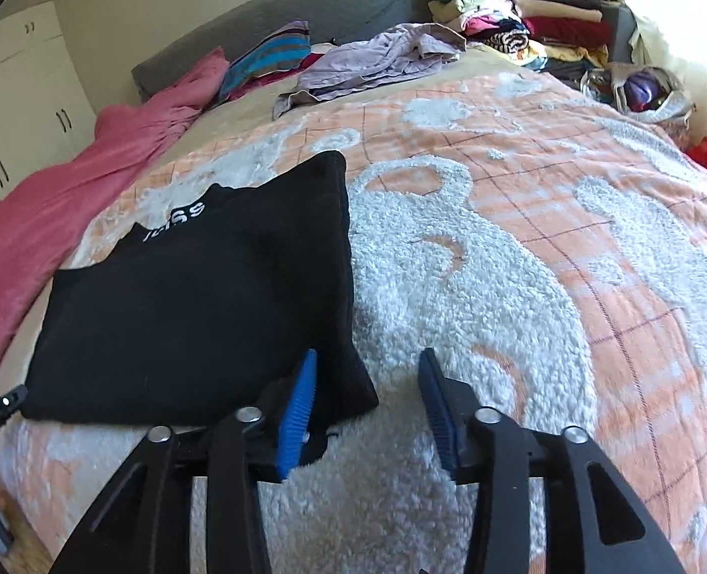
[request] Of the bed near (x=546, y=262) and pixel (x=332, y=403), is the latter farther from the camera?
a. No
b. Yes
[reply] a.
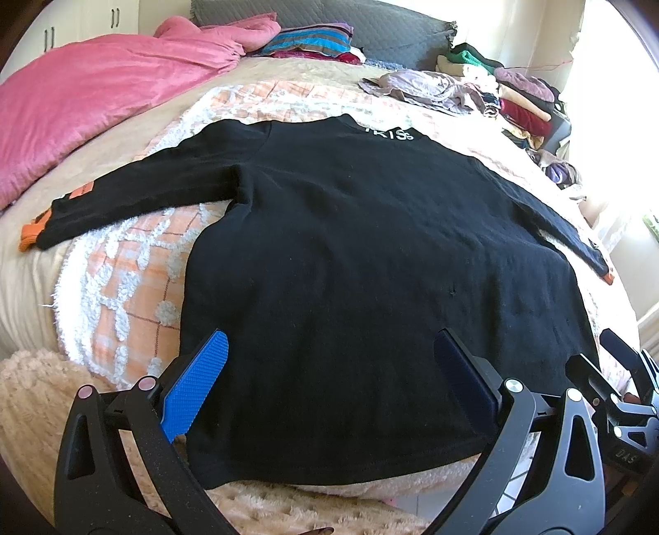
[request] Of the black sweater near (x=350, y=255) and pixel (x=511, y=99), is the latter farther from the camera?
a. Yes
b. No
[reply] a.
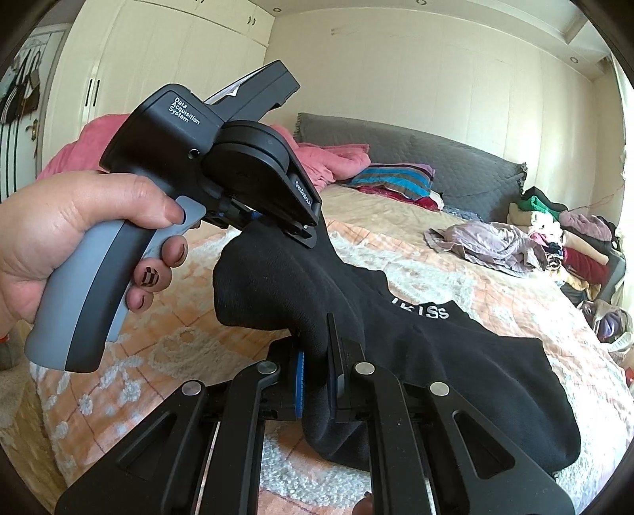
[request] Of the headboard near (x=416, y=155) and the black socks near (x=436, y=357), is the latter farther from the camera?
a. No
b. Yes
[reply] a.
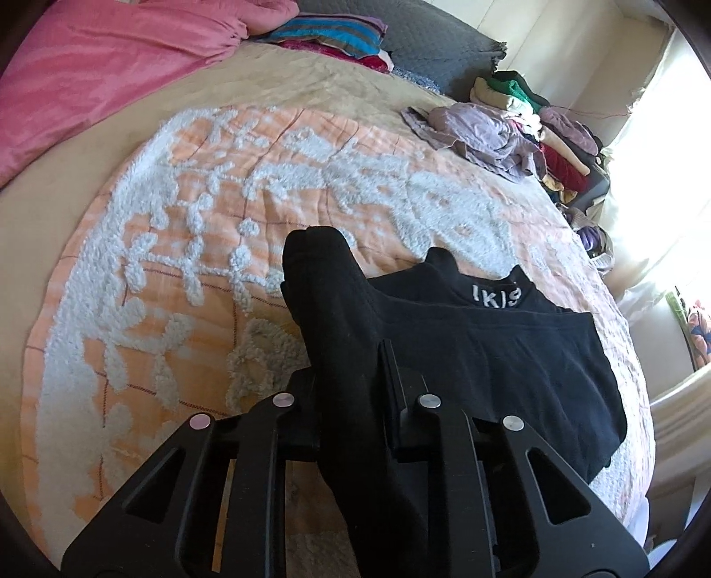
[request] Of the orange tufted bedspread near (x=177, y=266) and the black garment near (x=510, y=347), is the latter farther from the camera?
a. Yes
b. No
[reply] a.
